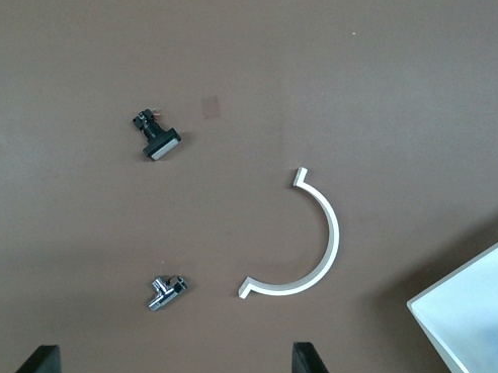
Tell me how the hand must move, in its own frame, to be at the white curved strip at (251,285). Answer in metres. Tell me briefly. Shift 0.075 m right, 0.081 m down and 0.366 m forward.
